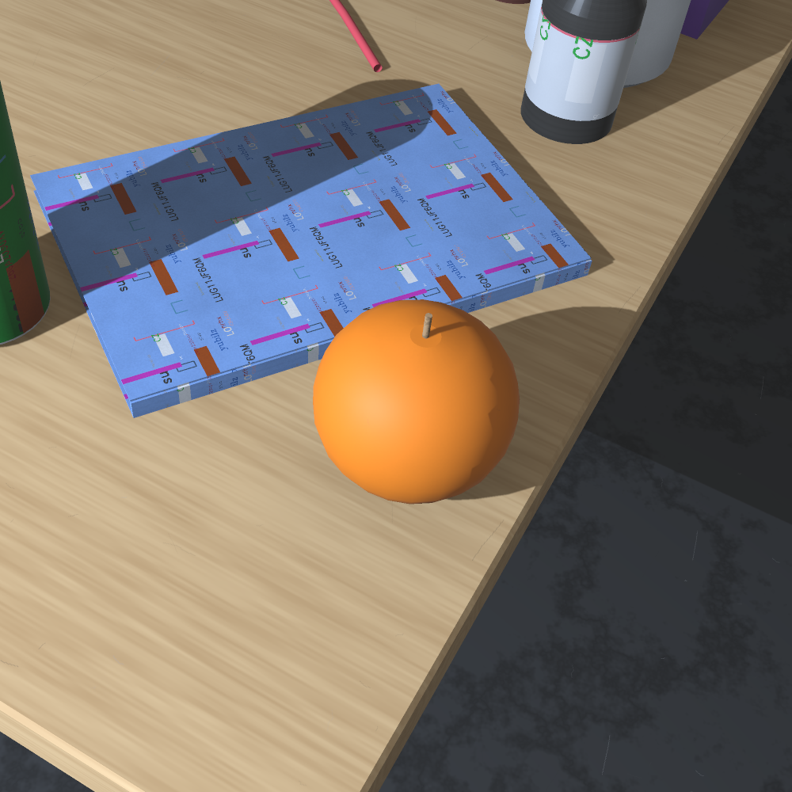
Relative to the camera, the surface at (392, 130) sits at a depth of 21.5 inches.
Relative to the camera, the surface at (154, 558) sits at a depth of 15.1 inches.
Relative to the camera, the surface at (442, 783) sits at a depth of 44.4 inches.
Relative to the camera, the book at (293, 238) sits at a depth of 19.1 inches.
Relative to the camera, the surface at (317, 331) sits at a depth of 17.7 inches.
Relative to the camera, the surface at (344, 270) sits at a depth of 18.7 inches.
